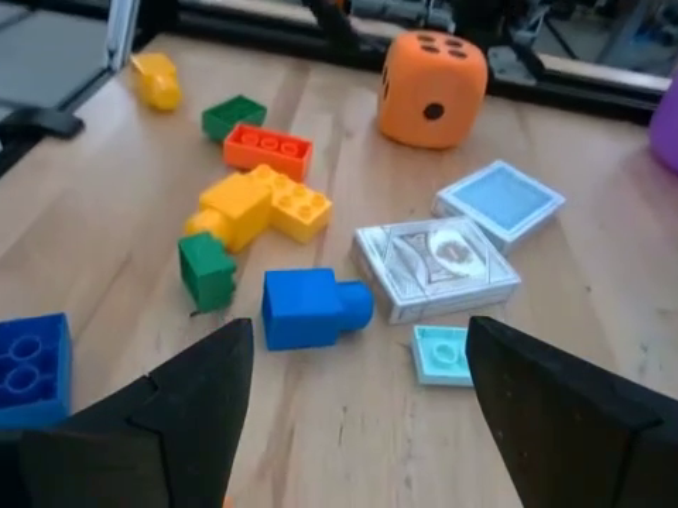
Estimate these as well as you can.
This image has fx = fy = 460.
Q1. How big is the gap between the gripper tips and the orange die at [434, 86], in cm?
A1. 32.6 cm.

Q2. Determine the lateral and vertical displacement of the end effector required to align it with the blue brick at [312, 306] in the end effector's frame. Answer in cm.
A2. 1.2 cm to the left, then 5.1 cm down.

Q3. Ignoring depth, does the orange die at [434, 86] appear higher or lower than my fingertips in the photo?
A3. Higher.

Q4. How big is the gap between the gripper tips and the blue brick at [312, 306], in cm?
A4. 12.5 cm.

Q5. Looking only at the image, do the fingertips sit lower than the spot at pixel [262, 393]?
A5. No.

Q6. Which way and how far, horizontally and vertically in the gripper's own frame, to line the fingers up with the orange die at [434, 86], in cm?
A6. 8.7 cm to the right, then 5.4 cm up.

